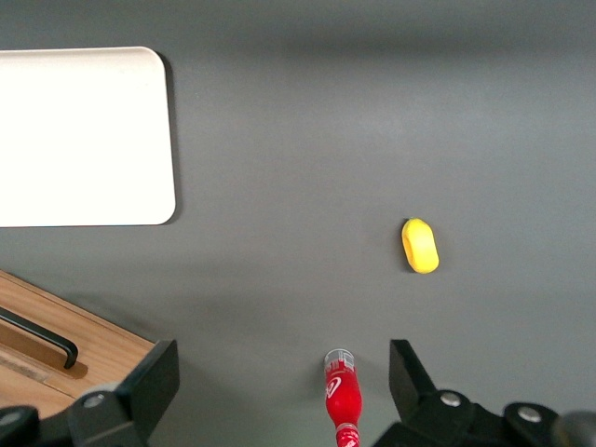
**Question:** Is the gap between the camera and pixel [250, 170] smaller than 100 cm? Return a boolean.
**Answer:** True

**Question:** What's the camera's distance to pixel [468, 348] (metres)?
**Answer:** 0.612 m

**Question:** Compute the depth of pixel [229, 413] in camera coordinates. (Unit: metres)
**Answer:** 0.633 m

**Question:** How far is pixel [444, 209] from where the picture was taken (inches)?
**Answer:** 22.6 in

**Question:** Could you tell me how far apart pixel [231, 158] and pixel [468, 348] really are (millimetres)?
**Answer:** 510 mm

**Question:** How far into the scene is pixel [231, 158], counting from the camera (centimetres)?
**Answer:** 56.2 cm

